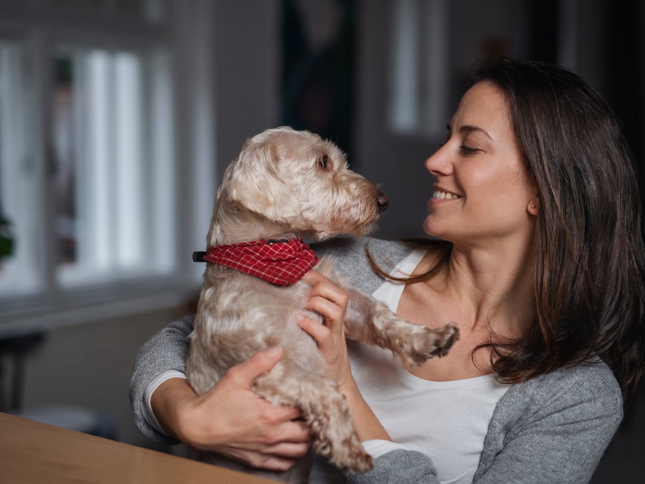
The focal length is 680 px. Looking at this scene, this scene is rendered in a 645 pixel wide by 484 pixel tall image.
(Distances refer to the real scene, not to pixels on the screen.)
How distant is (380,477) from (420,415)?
0.23 metres

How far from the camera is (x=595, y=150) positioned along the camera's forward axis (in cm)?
142

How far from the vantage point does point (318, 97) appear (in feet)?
17.7

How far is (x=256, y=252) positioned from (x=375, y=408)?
0.45 m

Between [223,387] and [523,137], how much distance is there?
785 millimetres

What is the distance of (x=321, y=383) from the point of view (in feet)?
4.15

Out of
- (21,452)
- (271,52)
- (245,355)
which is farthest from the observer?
(271,52)

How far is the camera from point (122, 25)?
4.02 meters

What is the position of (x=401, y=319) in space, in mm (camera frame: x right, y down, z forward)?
(170, 167, 1470)

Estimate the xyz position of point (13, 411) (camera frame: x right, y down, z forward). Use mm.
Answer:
(-1472, 808, 3208)

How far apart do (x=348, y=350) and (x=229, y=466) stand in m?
0.43

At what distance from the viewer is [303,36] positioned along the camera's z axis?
17.0ft

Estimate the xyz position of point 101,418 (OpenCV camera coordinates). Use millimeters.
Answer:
(-1106, 881, 3370)

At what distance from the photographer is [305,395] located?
124 cm

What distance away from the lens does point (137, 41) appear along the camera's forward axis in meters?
4.17

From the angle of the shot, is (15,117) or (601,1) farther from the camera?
(601,1)

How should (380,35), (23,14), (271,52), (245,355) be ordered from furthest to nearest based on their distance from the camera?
(380,35), (271,52), (23,14), (245,355)

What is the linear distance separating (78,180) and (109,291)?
686 mm

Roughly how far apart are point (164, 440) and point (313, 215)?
1.89 feet

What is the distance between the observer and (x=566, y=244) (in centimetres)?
143

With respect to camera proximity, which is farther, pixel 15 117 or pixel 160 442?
pixel 15 117

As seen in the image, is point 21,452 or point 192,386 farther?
point 192,386

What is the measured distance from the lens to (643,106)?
260 inches
